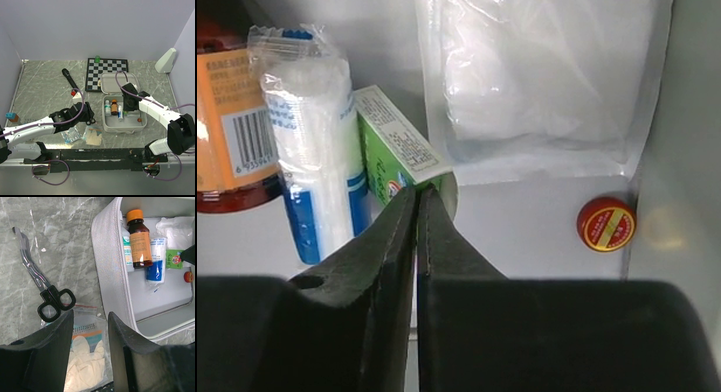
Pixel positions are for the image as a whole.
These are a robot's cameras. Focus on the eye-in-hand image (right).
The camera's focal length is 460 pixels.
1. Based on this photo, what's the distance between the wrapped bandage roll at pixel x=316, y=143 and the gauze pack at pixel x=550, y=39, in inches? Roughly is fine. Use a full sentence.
Measured point to point, the wrapped bandage roll at pixel x=316, y=143 and the gauze pack at pixel x=550, y=39 are 3 inches apart.
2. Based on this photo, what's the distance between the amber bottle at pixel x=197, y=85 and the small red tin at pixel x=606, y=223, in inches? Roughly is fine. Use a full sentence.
Measured point to point, the amber bottle at pixel x=197, y=85 and the small red tin at pixel x=606, y=223 are 7 inches apart.
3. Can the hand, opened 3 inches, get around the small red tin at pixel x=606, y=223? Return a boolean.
true
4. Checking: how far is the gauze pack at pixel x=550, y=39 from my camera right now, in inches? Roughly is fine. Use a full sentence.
The camera's distance to the gauze pack at pixel x=550, y=39 comes out to 6 inches.
